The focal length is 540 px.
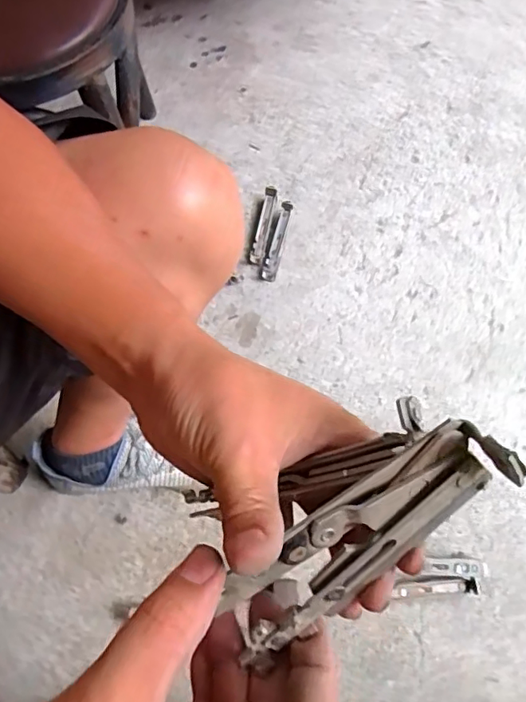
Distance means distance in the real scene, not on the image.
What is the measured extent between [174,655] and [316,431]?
0.380ft

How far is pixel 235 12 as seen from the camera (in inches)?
43.33

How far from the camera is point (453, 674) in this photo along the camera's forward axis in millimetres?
721

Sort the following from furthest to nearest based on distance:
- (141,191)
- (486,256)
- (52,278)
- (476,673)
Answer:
(486,256)
(476,673)
(141,191)
(52,278)

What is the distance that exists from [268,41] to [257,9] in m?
0.10

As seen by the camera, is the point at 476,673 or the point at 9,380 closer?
the point at 9,380

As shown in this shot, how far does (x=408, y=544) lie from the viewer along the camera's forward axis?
242 millimetres

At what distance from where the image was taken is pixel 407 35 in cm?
109.5

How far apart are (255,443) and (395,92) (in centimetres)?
100.3

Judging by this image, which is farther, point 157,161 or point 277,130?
point 277,130

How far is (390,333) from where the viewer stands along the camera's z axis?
2.847 ft

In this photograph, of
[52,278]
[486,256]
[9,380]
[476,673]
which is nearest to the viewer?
[52,278]

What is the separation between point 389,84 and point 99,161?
34.23 inches

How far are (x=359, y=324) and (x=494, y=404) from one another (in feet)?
0.74

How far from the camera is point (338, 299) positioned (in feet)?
2.93

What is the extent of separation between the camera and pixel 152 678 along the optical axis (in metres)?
0.20

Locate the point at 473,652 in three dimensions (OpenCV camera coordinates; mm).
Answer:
(260, 373, 730)

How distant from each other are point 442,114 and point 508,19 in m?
0.30

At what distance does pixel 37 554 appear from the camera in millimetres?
746

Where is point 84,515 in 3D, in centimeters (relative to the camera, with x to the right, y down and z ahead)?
(-25.4, 22.7, 76.8)

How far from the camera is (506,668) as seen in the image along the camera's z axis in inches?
28.63

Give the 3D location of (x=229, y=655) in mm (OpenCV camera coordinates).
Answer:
(-17, 139, 262)

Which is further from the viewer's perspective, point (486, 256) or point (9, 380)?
point (486, 256)
